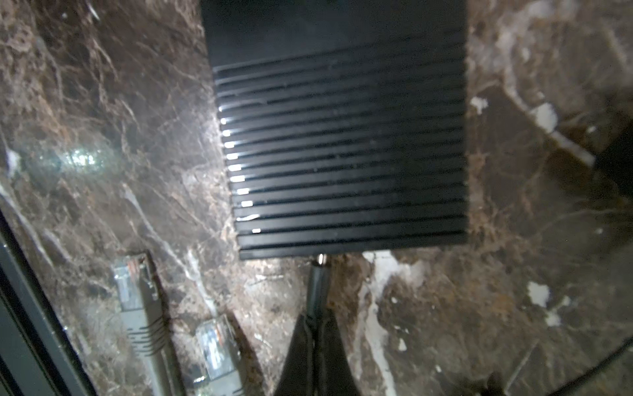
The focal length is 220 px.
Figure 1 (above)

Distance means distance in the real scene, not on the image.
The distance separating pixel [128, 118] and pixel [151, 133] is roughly 1.1 cm.
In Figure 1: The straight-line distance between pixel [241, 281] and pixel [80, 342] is 9.5 cm.
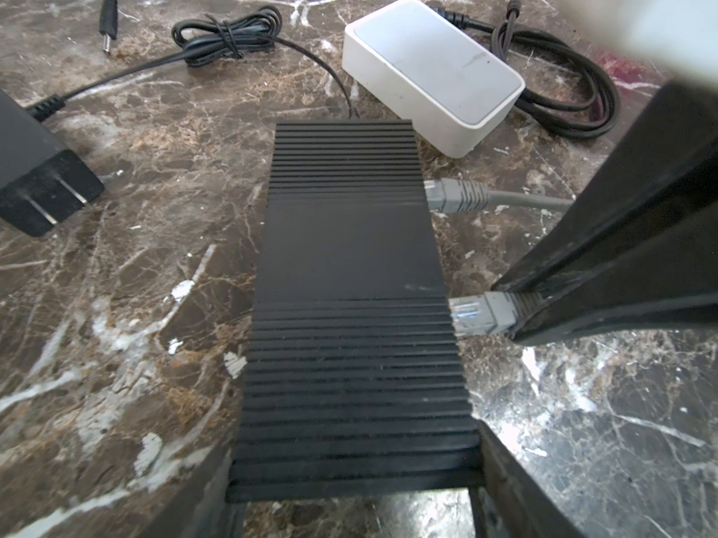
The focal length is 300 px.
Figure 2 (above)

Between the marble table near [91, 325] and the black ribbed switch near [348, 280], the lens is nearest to the black ribbed switch.
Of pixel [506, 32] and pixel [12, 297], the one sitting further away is pixel [506, 32].
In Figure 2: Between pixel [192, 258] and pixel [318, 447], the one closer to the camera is pixel [318, 447].
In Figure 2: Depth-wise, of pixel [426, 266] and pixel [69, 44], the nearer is pixel [426, 266].
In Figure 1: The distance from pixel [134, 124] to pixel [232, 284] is 7.5 cm.
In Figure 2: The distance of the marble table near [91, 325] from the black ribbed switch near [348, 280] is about 10.9 cm.
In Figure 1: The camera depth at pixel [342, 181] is 8.3 cm.
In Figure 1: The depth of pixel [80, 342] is 11.3 cm.
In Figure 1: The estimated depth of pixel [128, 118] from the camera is 9.1 cm.
